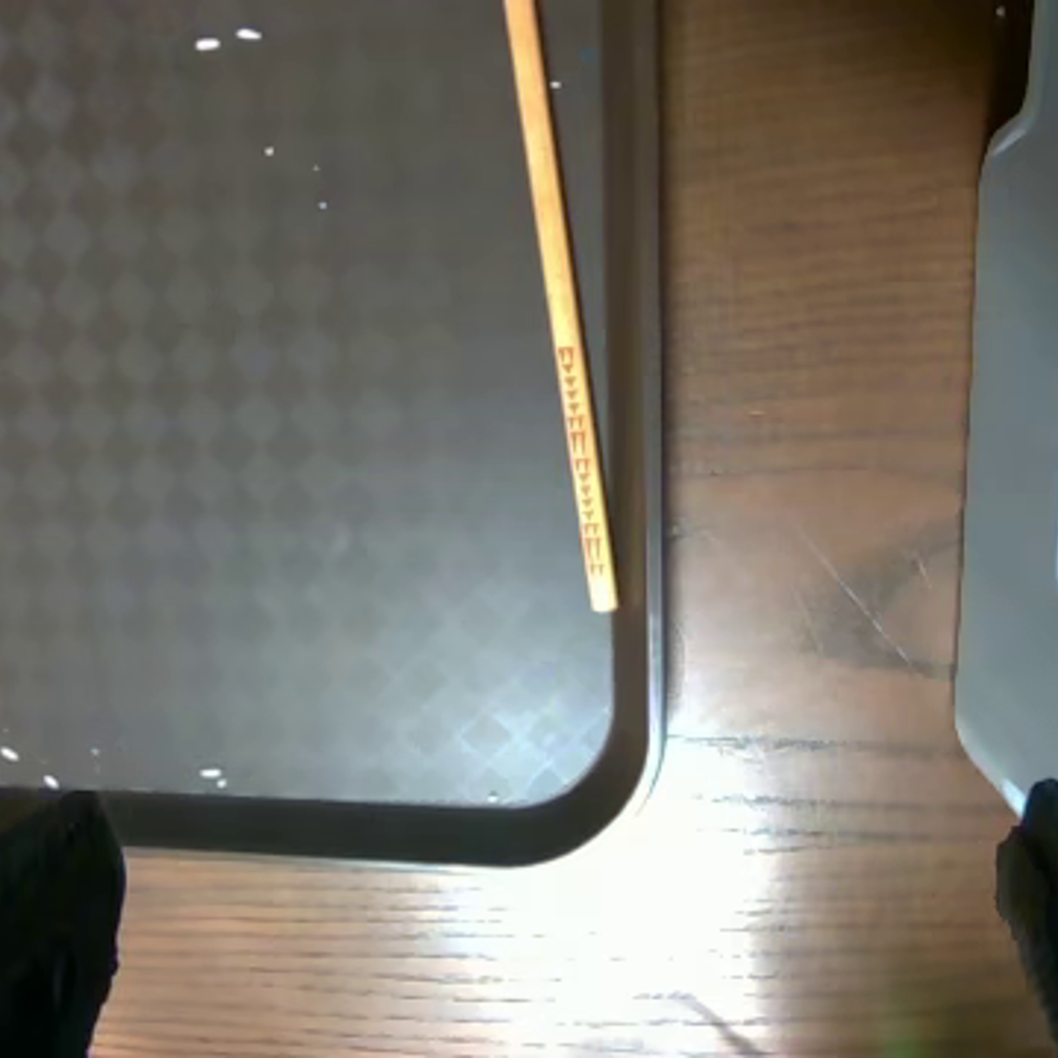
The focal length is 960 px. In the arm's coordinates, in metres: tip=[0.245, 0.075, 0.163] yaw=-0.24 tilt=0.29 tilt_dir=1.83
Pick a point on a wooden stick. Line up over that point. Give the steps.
Wooden stick: at (551, 180)
Going straight down, the gripper lands at: (639, 544)
Offset right in the image ≈ -0.025 m
Offset up in the image ≈ 0.096 m
Image right, in the arm's axes = (cos(yaw), sin(yaw)) = (cos(-0.24), sin(-0.24)) = (0.971, -0.238)
Image up, in the arm's axes = (-sin(yaw), cos(yaw)) = (0.238, 0.971)
Move = offset right × image right + offset up × image up = -0.025 × (0.971, -0.238) + 0.096 × (0.238, 0.971) = (-0.001, 0.099) m
Goal = tip + move = (0.245, 0.075) + (-0.001, 0.099) = (0.244, 0.174) m
Distance to move = √((-0.001)² + 0.099²) = 0.099 m
Lined up before the move (within 0.02 m)? 0.099 ≥ 0.02, so no
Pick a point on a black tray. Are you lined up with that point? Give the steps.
Black tray: at (89, 254)
Going straight down, the gripper lands at: (639, 544)
Offset right in the image ≈ -0.157 m
Offset up in the image ≈ 0.080 m
Image right, in the arm's axes = (cos(yaw), sin(yaw)) = (cos(-0.24), sin(-0.24)) = (0.971, -0.238)
Image up, in the arm's axes = (-sin(yaw), cos(yaw)) = (0.238, 0.971)
Move = offset right × image right + offset up × image up = -0.157 × (0.971, -0.238) + 0.080 × (0.238, 0.971) = (-0.133, 0.115) m
Goal = tip + move = (0.245, 0.075) + (-0.133, 0.115) = (0.112, 0.190) m
Distance to move = √((-0.133)² + 0.115²) = 0.176 m
Lined up (within 0.02 m)? 0.176 ≥ 0.02, so no
